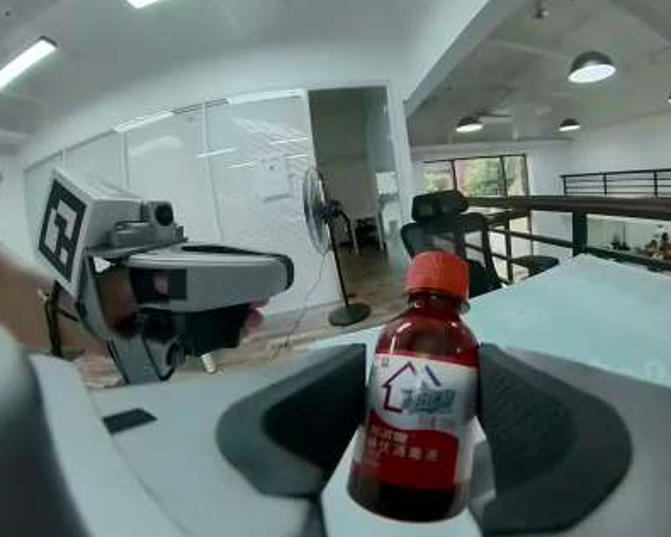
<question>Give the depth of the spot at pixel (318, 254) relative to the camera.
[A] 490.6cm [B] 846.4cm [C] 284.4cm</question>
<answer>[C]</answer>
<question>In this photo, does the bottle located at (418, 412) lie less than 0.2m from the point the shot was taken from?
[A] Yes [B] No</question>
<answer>[A]</answer>
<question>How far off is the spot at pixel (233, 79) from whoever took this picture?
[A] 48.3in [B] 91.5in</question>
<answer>[B]</answer>
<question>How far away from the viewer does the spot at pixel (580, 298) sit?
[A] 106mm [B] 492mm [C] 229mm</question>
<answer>[B]</answer>
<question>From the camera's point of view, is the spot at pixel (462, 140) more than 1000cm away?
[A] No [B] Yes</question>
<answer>[A]</answer>
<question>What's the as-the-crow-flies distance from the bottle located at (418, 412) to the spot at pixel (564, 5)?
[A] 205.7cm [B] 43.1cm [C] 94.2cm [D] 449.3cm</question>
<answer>[D]</answer>
